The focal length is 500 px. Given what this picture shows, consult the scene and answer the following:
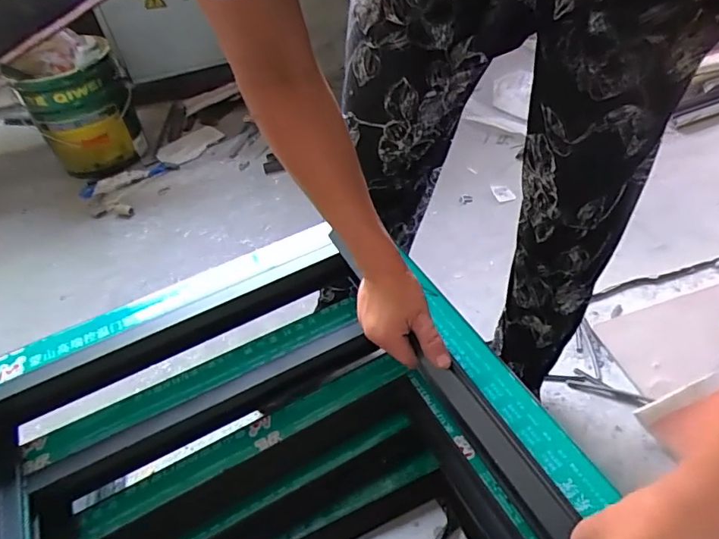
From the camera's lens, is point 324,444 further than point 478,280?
No

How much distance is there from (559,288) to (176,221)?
1035 millimetres

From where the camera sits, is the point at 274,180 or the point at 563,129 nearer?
the point at 563,129

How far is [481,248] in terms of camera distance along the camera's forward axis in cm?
124.6

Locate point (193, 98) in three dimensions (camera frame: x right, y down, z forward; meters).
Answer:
(-0.610, -0.626, 1.842)

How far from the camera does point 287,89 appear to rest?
0.45m

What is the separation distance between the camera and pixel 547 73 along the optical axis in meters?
0.57

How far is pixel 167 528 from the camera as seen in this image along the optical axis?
1.975 feet

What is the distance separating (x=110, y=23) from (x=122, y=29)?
0.120 feet

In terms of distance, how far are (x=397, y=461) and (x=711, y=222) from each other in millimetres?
1034

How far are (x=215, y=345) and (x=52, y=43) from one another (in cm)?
104.2

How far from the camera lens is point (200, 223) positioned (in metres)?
1.36

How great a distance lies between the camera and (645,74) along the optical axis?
48.2 centimetres

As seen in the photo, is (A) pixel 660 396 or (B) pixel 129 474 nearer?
(B) pixel 129 474

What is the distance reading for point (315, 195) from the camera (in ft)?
1.63

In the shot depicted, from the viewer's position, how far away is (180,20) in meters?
1.69

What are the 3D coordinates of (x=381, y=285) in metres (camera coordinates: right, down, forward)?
(0.023, 0.017, 0.526)

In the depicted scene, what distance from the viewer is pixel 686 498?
29.7cm

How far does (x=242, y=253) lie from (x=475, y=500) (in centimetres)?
84.8

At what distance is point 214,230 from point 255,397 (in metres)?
0.73

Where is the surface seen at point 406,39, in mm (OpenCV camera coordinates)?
(53, -256, 557)

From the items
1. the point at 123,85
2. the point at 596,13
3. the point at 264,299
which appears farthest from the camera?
the point at 123,85

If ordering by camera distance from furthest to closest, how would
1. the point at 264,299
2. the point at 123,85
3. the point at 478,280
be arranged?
the point at 123,85
the point at 478,280
the point at 264,299
